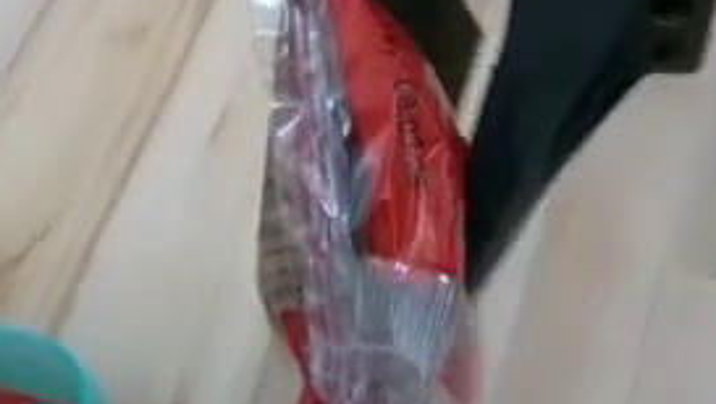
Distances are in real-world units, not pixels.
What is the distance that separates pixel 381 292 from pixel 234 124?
24.3cm

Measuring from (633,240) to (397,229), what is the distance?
221mm

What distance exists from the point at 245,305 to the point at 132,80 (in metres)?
0.111

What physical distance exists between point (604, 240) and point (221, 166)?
14.4 centimetres

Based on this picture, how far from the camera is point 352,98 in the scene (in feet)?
0.365

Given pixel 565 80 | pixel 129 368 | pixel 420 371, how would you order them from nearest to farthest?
pixel 420 371
pixel 565 80
pixel 129 368

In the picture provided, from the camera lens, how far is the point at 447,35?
7.14 inches

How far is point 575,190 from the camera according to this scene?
317 millimetres

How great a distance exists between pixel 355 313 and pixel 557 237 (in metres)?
0.219

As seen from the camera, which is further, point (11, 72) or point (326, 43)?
point (11, 72)

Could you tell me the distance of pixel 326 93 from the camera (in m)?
0.111

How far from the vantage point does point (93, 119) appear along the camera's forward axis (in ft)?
1.113

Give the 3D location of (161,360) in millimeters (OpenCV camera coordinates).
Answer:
(-70, 56, 294)

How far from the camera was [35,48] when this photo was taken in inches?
13.97

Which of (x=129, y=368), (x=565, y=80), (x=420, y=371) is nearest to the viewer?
(x=420, y=371)

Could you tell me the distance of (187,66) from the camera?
1.150 ft

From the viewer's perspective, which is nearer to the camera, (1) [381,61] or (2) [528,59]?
(1) [381,61]

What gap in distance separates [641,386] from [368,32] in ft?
0.696

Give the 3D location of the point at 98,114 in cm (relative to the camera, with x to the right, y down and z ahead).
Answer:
(-10.5, -3.5, 34.0)

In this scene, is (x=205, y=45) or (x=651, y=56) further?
(x=205, y=45)

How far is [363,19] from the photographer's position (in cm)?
11.5

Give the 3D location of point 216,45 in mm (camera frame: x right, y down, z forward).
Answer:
(-59, -63, 355)

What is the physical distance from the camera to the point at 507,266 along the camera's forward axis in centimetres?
30.6
